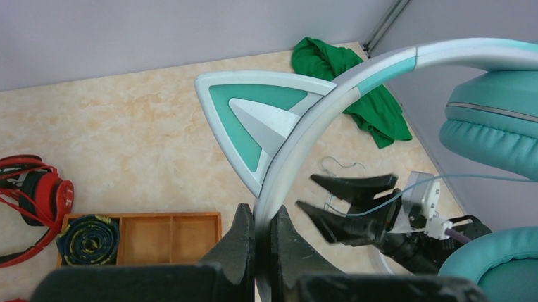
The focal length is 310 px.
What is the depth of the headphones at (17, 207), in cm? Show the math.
Real size ~ 17.0 cm
Edges: (17, 155), (17, 262)
Size in the image = 262 - 155 = 107 px
Depth = focal length * real size / size in the image = 310 * 17.0 / 107 = 49.3 cm
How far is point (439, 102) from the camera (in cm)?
83.2
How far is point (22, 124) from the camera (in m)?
0.59
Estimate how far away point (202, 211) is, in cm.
60.9
